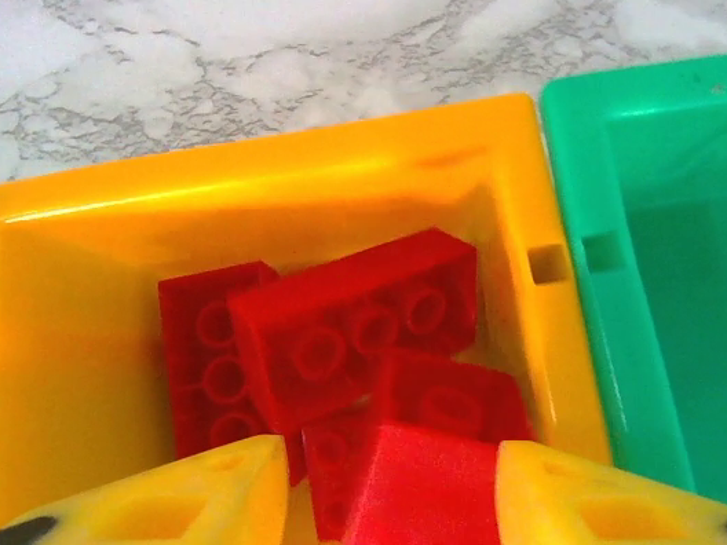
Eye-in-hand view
Query: Estimate depth: the open orange-yellow plastic bin at <266, 178>. A rough figure will do.
Result: approximately 108 millimeters
Query: What distance is the point at <354, 77> from the camera at? A rough figure will do.
Result: approximately 193 millimeters
Query: Work out which of the point at <478, 529> and the point at <322, 236> is closer to the camera.
Result: the point at <478, 529>
Query: How far into the scene is the point at <628, 17>, counting from the camera? A rough figure will do.
Result: approximately 183 millimeters
Query: Depth of the point at <189, 98> from the viewer? A rough figure will do.
Result: approximately 199 millimeters
Query: Give the depth of the point at <280, 116> relative to the camera. A rough figure will do.
Result: approximately 194 millimeters
Query: 100 millimeters — is the point at <91, 131> closer than that to the camera? Answer yes or no.
Result: no
